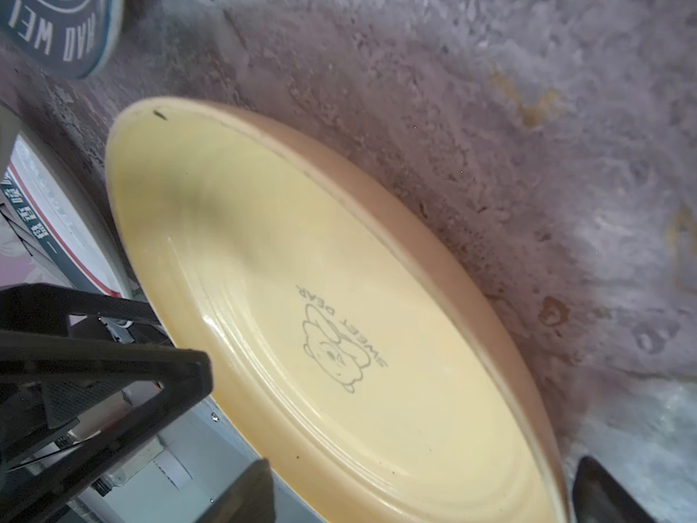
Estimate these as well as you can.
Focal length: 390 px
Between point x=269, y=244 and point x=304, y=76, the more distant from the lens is point x=269, y=244.
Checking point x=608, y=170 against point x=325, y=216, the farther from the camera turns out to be point x=325, y=216.
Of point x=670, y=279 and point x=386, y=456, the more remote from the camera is point x=386, y=456.
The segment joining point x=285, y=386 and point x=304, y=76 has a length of 15.0 cm.
